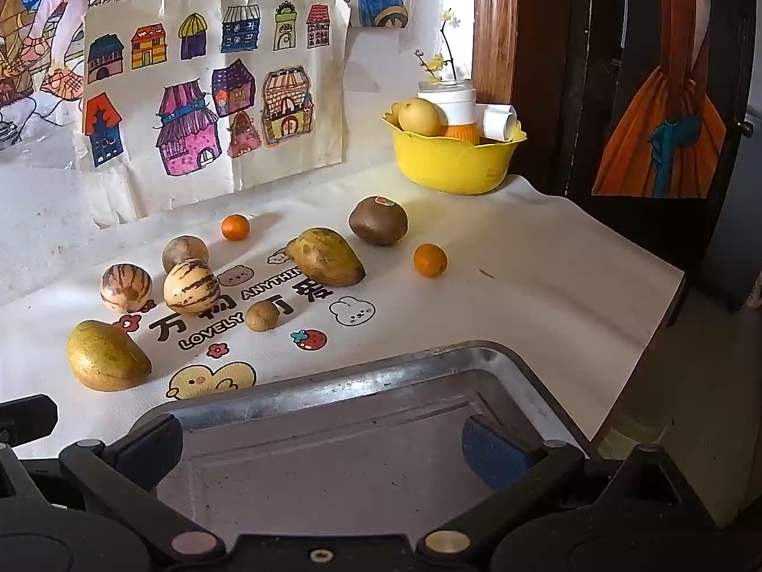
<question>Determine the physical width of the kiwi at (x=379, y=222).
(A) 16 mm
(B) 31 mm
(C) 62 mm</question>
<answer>(C) 62 mm</answer>
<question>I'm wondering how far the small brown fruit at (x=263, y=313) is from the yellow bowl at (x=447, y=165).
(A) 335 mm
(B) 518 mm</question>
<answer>(A) 335 mm</answer>
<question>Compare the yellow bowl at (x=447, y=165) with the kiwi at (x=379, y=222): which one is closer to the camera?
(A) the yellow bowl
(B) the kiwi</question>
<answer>(B) the kiwi</answer>
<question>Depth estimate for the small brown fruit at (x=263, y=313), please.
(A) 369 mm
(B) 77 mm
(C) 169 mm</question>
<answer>(A) 369 mm</answer>
